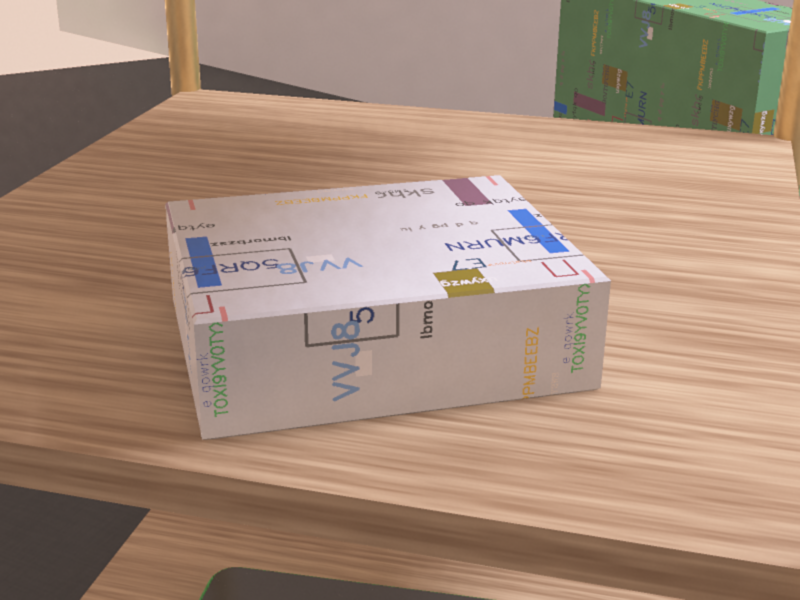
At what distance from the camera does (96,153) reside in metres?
0.44

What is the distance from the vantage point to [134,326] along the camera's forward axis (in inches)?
11.97

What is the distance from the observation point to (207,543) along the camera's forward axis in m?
0.52

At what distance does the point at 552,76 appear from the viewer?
3.89m

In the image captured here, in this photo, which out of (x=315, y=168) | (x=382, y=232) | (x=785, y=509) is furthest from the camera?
(x=315, y=168)

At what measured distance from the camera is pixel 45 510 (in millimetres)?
558

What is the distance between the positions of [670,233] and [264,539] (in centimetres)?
24.8

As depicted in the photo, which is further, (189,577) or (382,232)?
(189,577)

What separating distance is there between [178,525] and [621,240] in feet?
0.88

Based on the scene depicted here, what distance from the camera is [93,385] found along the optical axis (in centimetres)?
27.5

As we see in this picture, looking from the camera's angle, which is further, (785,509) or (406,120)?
(406,120)

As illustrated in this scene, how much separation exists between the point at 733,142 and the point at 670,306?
0.16 m

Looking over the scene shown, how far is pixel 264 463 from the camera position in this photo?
0.24 metres

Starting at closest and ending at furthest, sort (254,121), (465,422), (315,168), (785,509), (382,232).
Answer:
1. (785,509)
2. (465,422)
3. (382,232)
4. (315,168)
5. (254,121)

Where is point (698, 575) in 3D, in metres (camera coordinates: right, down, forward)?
(0.057, 0.053, 0.221)

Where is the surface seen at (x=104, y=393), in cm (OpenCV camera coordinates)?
(-7.0, 2.2, 27.2)

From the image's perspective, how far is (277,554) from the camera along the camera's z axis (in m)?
0.51

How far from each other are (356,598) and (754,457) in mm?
257

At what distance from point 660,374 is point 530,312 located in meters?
0.04

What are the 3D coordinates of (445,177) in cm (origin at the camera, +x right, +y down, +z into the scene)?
(1.6, -4.4, 41.5)

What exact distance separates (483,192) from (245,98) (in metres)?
0.22

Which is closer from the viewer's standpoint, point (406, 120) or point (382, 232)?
point (382, 232)

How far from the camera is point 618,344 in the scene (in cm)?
29.7
